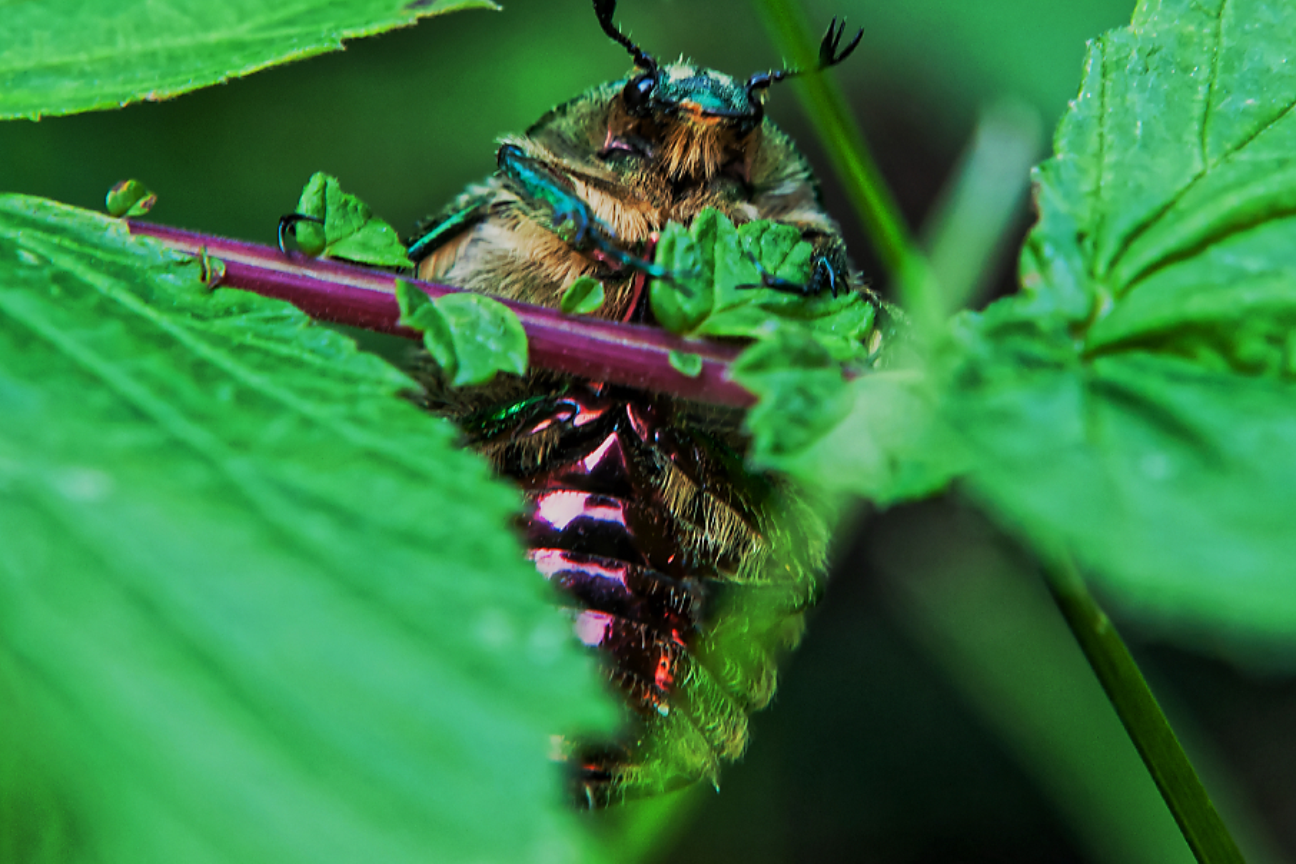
What's the z-distance of the surface at [627, 129] from the camera, in inches? -> Approximately 1.7 inches.
How far does the purple stem located at [541, 322] sit from the surface at [16, 401], in inches? -> Approximately 0.4 inches.
For the log: distance between the surface at [627, 129] and the scarab beetle located at [625, 449], in inches? -> Approximately 0.4 inches.
i need the depth for the scarab beetle located at [625, 449]
In inches, please. -> Approximately 1.4 inches.
How much distance separates the camera from the purple stem located at [541, 322], in inches? -> Approximately 1.2 inches.
Distance, the surface at [718, 535] to the surface at [378, 697], in inches? -> Approximately 0.6 inches.
